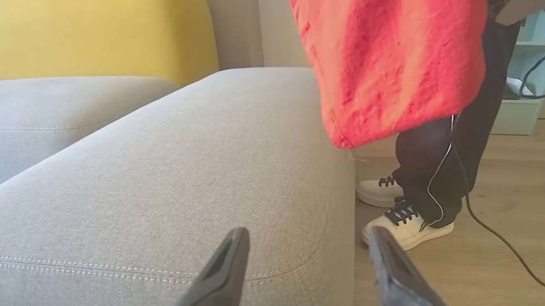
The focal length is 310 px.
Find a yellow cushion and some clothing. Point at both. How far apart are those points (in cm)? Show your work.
Yellow cushion: pixel (130, 28), depth ≈ 106.6 cm
Clothing: pixel (391, 31), depth ≈ 22.4 cm
Gap in the image plane ≈ 85.3 cm
Depth gap = 106.6 − 22.4 = 84.2 cm
Distance = √(gap in the image plane² + depth gap²) = √(85.3² + 84.2²) = 119.9 cm
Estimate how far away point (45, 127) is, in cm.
72.3
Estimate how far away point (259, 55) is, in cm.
149.6
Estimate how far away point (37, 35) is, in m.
1.083
